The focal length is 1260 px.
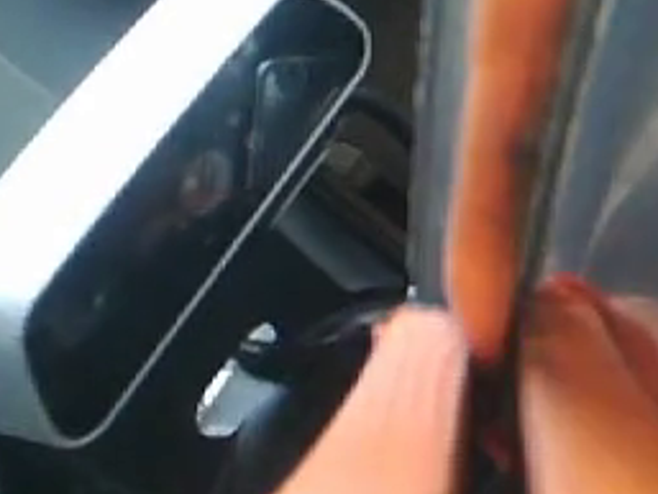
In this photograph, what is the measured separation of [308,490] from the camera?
0.284 feet

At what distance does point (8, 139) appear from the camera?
58.86 inches

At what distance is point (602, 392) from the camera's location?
9.6 centimetres

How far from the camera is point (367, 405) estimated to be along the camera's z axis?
96 mm

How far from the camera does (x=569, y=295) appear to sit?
0.378 ft

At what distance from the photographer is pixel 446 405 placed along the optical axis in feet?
0.316
